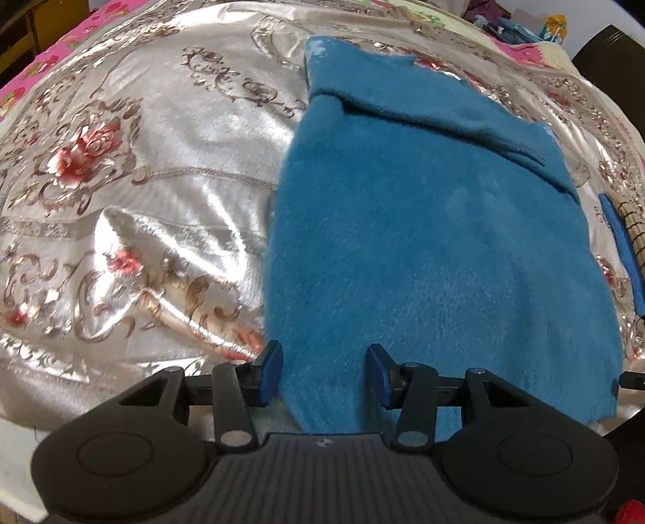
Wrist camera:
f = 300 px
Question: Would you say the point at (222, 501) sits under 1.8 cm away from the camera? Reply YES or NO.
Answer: NO

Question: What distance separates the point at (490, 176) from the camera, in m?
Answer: Looks like 0.284 m.

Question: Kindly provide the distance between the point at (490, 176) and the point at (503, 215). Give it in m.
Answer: approx 0.058 m

